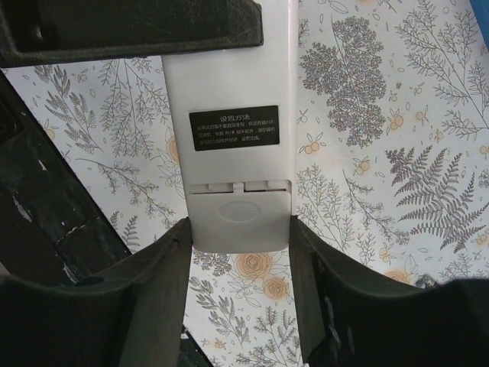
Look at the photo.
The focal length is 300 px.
Q1. In 3D, how far are the fingertips from the dark label? Answer in inches. Reply in plain English.
A1. 1.9 inches away.

